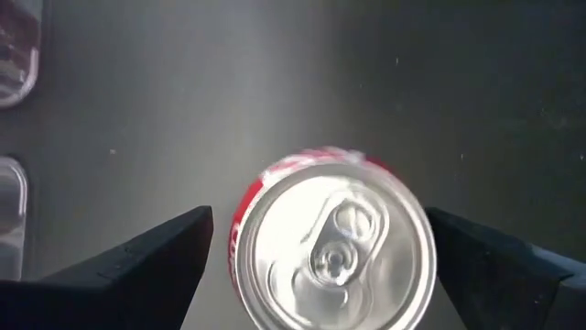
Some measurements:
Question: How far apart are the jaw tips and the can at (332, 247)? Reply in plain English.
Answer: Measured from the fingertips, the can at (332, 247) is 3.2 centimeters away.

